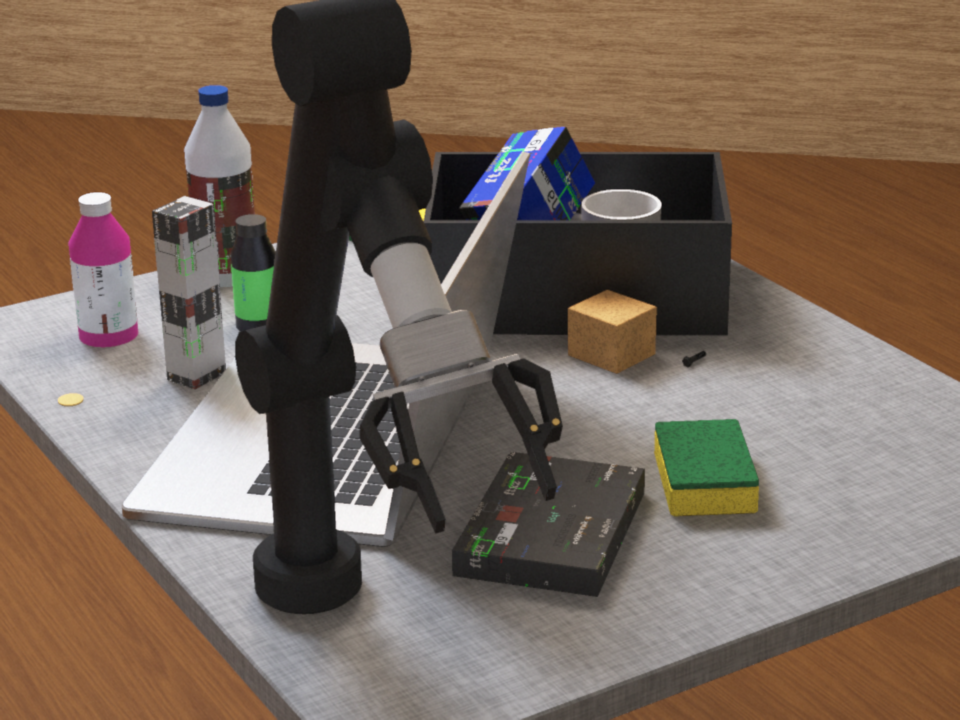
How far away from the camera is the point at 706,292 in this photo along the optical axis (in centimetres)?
203.6

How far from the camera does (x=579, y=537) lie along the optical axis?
165.9cm

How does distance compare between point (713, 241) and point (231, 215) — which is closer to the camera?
point (713, 241)

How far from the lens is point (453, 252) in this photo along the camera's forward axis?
2029 millimetres

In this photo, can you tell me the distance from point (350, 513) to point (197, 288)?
1.059 ft

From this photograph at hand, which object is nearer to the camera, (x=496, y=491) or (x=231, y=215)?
(x=496, y=491)

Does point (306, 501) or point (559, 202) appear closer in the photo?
point (306, 501)

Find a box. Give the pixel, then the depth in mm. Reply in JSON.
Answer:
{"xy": [611, 331], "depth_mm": 1966}

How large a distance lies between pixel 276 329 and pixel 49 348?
610 millimetres

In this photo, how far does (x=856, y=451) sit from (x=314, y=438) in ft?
1.750

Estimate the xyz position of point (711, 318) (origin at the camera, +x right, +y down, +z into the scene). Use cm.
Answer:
(22.9, -4.1, 204.8)

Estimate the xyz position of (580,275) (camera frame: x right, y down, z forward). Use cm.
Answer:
(9.9, -8.3, 203.4)

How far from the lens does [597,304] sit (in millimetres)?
2002

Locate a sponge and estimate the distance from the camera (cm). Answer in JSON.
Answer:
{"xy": [706, 467], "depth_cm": 174.6}

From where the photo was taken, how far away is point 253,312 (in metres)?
2.065

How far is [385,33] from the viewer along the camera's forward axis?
1335mm

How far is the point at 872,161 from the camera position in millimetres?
4626

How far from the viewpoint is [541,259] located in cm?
202.8

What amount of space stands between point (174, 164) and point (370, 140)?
11.047 feet
